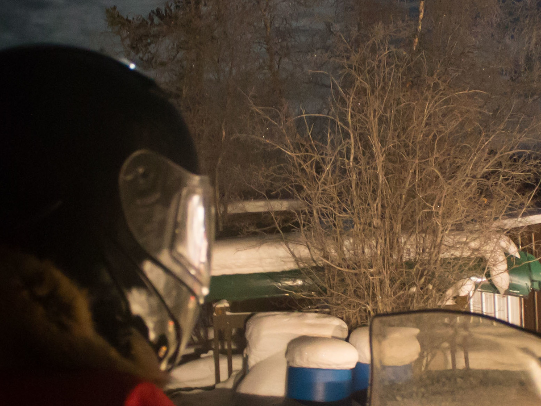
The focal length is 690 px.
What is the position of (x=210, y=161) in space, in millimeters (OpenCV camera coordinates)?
(-1257, -877, 15235)

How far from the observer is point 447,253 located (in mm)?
9345

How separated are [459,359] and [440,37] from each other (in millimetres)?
15270

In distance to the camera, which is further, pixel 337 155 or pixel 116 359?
pixel 337 155

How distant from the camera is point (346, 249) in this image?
31.1 ft

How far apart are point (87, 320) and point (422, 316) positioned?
2.69 feet

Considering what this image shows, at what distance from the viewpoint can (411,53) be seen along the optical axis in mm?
13399

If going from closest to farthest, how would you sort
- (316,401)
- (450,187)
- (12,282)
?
1. (12,282)
2. (316,401)
3. (450,187)

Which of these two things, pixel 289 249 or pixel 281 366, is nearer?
pixel 281 366

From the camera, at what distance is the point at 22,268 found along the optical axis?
0.80 metres

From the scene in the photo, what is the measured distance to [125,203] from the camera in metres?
0.90

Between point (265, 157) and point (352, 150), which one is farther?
point (265, 157)

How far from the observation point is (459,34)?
1562 cm

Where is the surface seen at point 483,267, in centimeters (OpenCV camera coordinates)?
(300, 90, 953)

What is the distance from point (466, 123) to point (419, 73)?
2802 mm

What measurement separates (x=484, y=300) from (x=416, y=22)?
6.58 meters

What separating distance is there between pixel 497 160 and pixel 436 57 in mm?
5315

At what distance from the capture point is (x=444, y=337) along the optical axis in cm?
140

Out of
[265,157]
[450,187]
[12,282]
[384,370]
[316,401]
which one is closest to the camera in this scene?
[12,282]

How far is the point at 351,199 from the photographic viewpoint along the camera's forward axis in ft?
31.2

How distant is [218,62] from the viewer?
16.3 meters

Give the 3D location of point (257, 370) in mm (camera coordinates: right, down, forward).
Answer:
(-147, 2004, 8221)

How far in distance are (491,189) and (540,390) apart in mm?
8875
